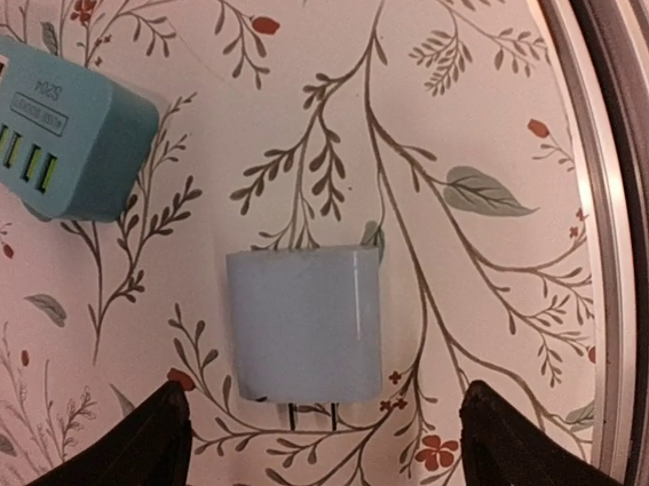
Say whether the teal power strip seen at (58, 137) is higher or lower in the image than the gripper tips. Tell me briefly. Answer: The teal power strip seen at (58, 137) is higher in the image.
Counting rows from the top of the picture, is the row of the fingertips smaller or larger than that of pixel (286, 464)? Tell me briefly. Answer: The row number is smaller for the fingertips.
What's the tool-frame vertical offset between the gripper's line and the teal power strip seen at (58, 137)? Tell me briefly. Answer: Target offset 2.5 inches up.
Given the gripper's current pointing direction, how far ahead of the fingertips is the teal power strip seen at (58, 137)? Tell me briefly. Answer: About 1.6 inches, forward only.
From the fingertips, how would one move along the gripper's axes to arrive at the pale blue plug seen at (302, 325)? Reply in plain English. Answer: 0.2 inches left, 0.7 inches up and 0.5 inches forward in the hand's frame.
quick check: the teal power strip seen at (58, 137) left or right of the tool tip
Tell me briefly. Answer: My answer: left.
